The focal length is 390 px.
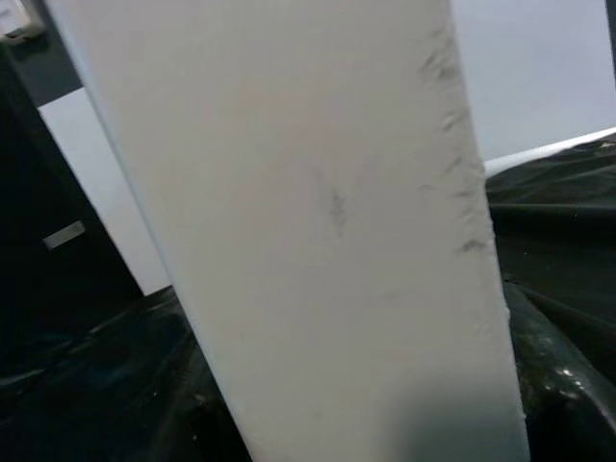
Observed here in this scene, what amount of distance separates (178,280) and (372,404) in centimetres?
3.3

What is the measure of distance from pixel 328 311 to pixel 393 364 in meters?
0.01

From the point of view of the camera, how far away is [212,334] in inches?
2.17

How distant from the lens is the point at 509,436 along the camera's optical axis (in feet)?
0.19

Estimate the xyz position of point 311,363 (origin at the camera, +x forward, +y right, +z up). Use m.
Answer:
(0.056, 0.000, -0.019)

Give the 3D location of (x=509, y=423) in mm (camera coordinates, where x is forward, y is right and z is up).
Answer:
(57, 29, -28)

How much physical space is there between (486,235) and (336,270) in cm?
2.1

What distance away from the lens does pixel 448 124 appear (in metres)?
0.05

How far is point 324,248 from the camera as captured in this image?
5.4 centimetres

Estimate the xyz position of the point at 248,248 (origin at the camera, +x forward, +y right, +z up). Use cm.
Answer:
(5.4, -0.8, -0.3)

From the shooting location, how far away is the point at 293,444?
5.8 centimetres

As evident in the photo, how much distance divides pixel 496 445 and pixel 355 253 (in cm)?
3.6

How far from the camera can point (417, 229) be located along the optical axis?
5.4 centimetres

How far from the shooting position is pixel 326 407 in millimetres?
57

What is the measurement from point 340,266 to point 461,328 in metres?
0.02

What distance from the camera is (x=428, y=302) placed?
0.06 m

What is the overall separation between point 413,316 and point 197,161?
3.7 centimetres

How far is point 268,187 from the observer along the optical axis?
5.3 cm
